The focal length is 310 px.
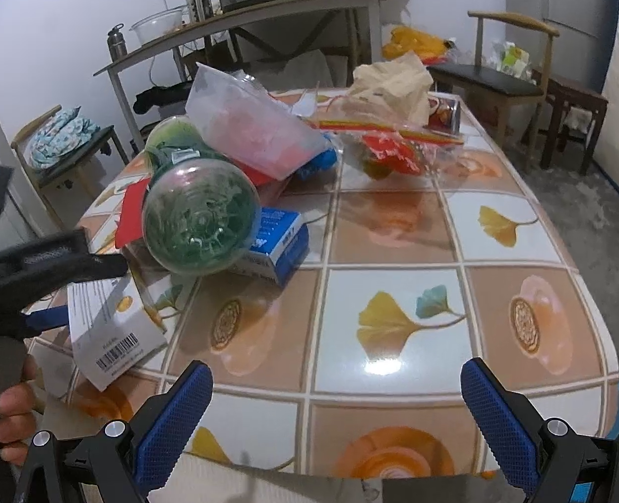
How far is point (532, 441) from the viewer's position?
1.97 inches

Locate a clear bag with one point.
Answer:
(255, 128)

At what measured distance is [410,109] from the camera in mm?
245

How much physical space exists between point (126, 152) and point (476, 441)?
209.1 cm

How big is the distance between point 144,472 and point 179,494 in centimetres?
11.7

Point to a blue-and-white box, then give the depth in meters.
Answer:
(280, 244), 0.199 meters

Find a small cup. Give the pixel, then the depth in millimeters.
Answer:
(444, 110), 277 millimeters

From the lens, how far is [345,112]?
0.711 ft

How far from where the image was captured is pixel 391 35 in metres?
1.622

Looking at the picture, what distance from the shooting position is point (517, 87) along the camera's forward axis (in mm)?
800

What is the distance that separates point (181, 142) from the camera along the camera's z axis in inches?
7.93

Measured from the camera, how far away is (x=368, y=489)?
14.69 inches

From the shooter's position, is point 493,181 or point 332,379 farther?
point 493,181

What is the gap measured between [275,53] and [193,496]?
2.071m

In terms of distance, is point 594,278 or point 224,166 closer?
point 224,166

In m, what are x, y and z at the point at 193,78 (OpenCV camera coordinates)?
(-0.749, -1.102, 1.603)

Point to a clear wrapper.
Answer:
(394, 148)

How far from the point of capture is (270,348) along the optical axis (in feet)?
0.588

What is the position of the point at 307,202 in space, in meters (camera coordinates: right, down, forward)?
(-0.002, -0.046, 0.282)

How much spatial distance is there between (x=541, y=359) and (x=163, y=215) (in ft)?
0.761

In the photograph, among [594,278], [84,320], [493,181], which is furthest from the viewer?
[594,278]

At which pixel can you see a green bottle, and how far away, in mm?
(201, 222), 162 mm

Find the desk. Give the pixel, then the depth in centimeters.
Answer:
(379, 232), 23.7 centimeters
